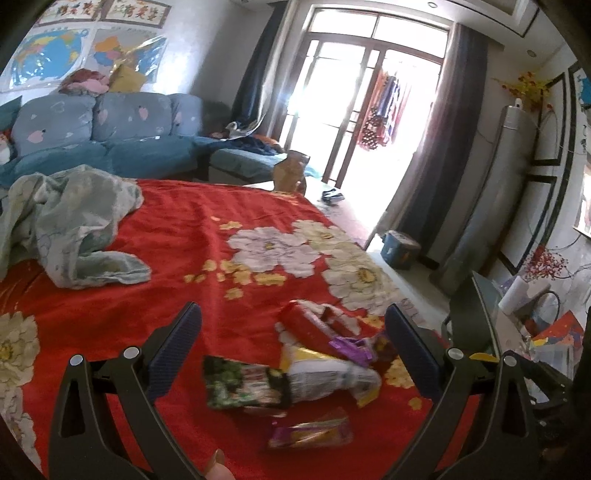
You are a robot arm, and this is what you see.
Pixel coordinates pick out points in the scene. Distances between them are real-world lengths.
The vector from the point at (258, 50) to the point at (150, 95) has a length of 55.2 inches.
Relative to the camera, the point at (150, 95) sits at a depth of 69.1 inches.
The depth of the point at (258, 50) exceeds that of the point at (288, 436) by 74.7 inches.
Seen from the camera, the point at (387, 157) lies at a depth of 102.8 inches.
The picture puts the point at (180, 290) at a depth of 9.8 inches.
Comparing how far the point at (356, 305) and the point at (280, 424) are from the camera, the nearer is the point at (280, 424).
